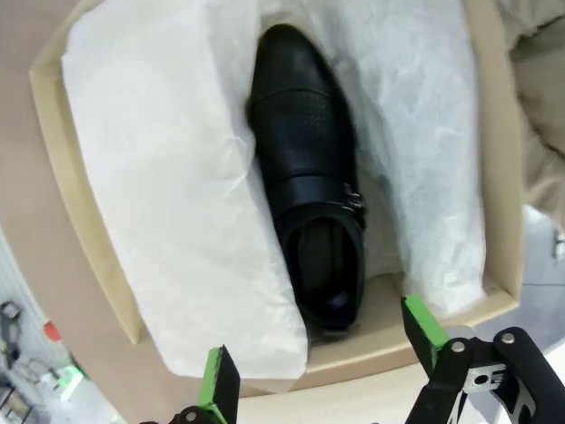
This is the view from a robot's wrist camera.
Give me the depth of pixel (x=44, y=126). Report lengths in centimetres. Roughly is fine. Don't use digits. Thirty centimetres.
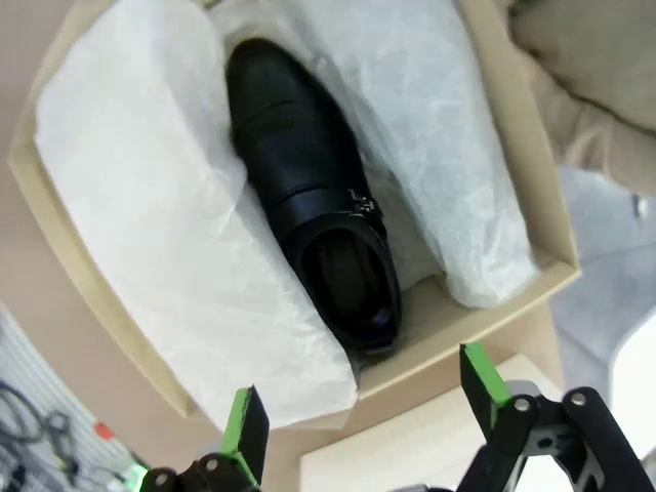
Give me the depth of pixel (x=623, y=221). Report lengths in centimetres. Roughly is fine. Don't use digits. One hundred thirty-three centimetres.
